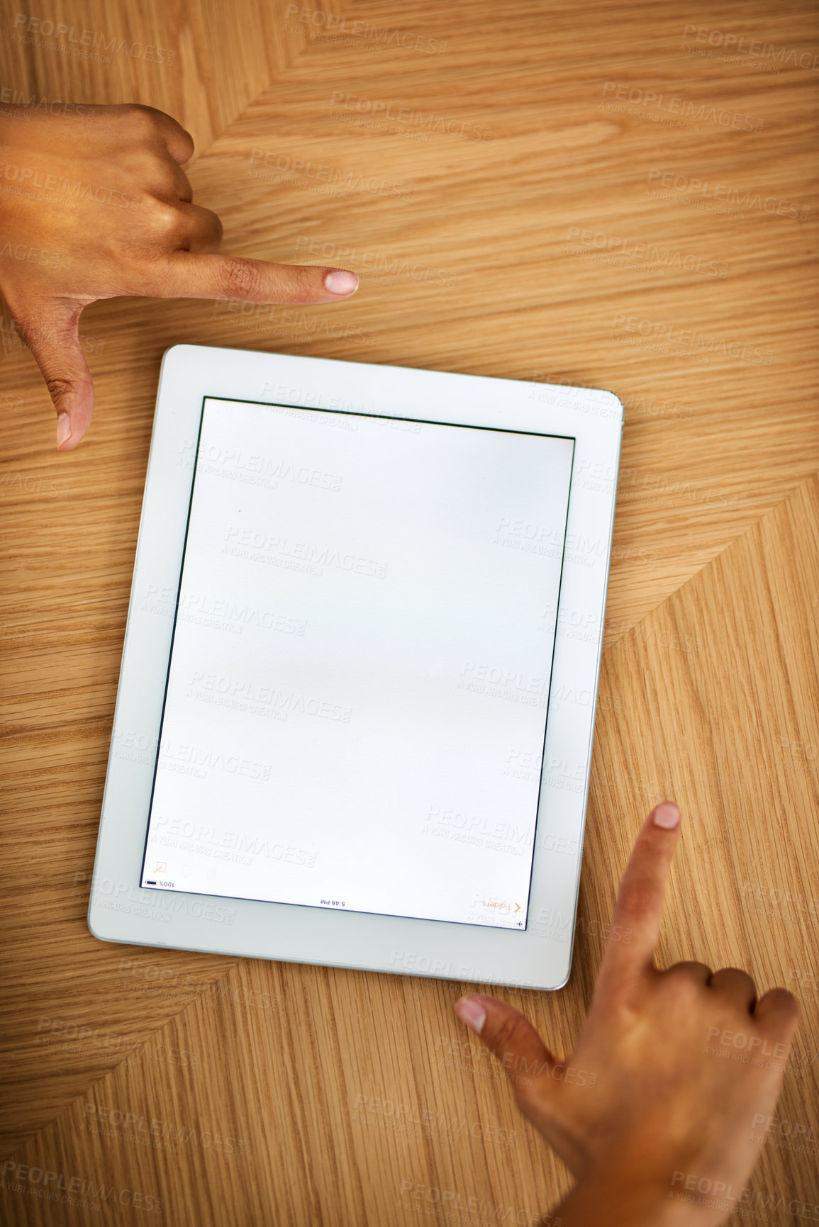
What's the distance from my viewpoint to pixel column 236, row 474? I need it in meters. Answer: approx. 0.394 meters
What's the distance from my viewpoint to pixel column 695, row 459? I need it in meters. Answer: approx. 0.416 meters
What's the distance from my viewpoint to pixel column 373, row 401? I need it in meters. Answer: approx. 0.400 meters
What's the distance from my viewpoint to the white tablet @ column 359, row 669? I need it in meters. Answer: approx. 0.391 meters
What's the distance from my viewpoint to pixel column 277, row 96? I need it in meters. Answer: approx. 0.421 meters
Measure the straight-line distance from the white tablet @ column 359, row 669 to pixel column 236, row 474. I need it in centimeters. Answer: approx. 9.3 centimeters
